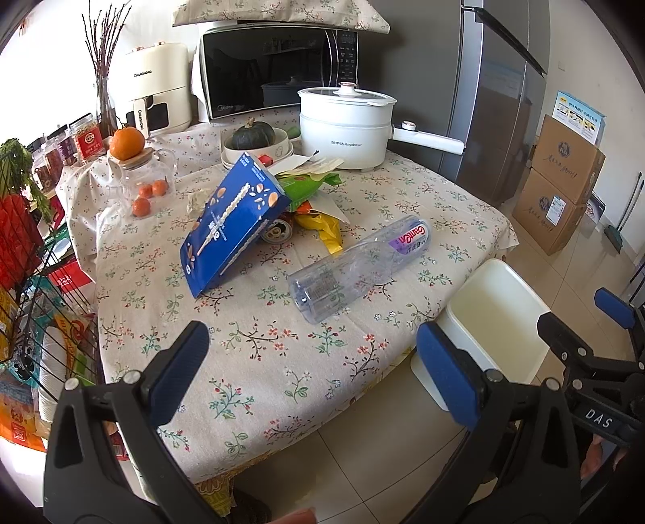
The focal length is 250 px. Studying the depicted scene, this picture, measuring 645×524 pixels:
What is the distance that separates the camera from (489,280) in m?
0.429

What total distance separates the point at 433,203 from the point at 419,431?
0.507 m

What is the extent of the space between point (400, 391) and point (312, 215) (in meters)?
0.448

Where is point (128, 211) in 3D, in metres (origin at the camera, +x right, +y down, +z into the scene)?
(-0.413, -0.096, 0.442)

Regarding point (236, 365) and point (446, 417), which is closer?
point (236, 365)

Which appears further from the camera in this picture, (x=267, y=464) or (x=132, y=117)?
(x=132, y=117)

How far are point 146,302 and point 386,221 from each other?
40.5 cm

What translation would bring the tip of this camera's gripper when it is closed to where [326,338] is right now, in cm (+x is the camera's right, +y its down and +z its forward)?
(1.6, 6.0, 13.4)

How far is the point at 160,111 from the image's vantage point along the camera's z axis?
50.0 centimetres

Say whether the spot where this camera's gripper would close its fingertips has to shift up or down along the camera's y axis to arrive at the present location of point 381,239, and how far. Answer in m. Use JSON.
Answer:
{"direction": "up", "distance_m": 0.052}

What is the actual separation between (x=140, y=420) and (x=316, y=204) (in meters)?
0.317

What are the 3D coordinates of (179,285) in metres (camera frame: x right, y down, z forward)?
(-0.187, 0.044, 0.313)

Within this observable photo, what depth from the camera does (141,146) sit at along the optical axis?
386 mm

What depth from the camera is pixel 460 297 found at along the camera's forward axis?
0.478 metres

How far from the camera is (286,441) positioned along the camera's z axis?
20.1 centimetres

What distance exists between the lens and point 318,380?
0.228 metres

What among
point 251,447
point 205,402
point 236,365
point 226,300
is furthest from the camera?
point 226,300

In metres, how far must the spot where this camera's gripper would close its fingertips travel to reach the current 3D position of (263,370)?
0.145

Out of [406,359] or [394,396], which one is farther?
[406,359]

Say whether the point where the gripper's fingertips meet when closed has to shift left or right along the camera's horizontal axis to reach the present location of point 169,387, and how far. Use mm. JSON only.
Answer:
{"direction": "left", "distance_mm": 50}

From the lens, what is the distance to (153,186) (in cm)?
47.7

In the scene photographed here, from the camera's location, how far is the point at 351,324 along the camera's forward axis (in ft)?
0.909

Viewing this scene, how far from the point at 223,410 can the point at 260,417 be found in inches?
1.52

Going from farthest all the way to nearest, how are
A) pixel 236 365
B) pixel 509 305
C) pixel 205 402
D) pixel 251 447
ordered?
pixel 509 305 → pixel 236 365 → pixel 205 402 → pixel 251 447

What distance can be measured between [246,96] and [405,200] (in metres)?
0.473

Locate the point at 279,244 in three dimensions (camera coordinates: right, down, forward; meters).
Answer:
(-0.049, -0.014, 0.375)

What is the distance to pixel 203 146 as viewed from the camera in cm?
59.1
